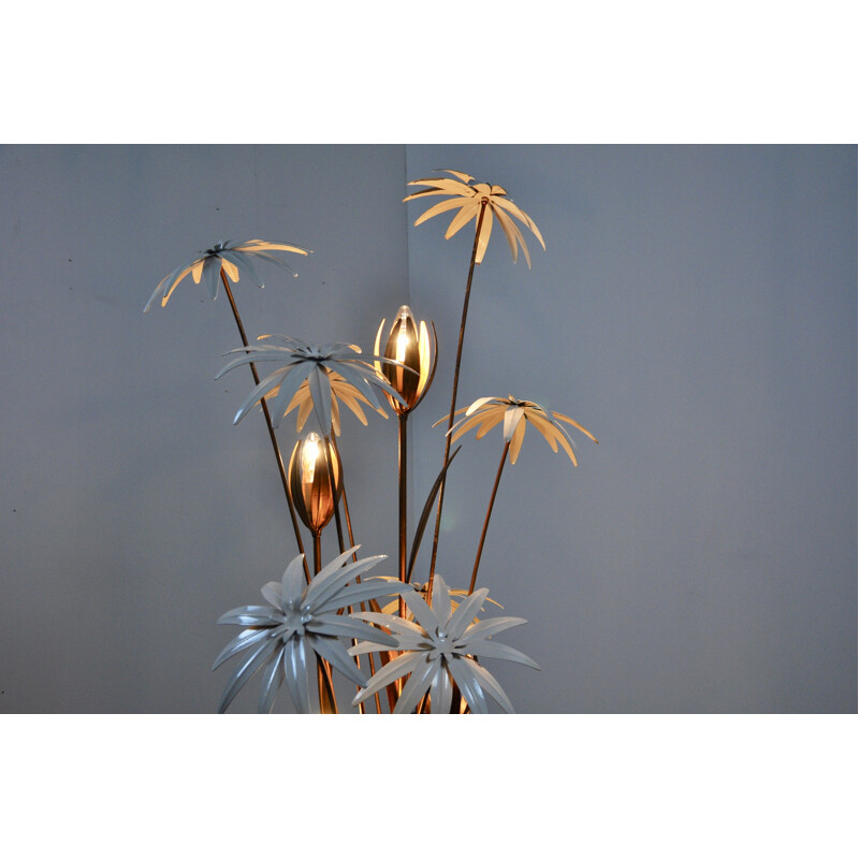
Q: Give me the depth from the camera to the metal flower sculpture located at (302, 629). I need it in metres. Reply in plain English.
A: The distance from the camera to the metal flower sculpture located at (302, 629) is 0.790 m.
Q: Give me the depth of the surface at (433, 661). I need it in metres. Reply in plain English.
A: The distance from the camera to the surface at (433, 661) is 0.812 m.
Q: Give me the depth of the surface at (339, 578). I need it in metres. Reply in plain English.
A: The distance from the camera to the surface at (339, 578) is 0.832 m.
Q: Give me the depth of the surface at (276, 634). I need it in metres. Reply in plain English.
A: The distance from the camera to the surface at (276, 634) is 0.790 m.
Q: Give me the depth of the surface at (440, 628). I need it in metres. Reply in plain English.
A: The distance from the camera to the surface at (440, 628) is 0.841 m.
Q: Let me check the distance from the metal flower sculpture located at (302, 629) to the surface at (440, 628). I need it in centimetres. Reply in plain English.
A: The distance separating the metal flower sculpture located at (302, 629) and the surface at (440, 628) is roughly 14.8 cm.
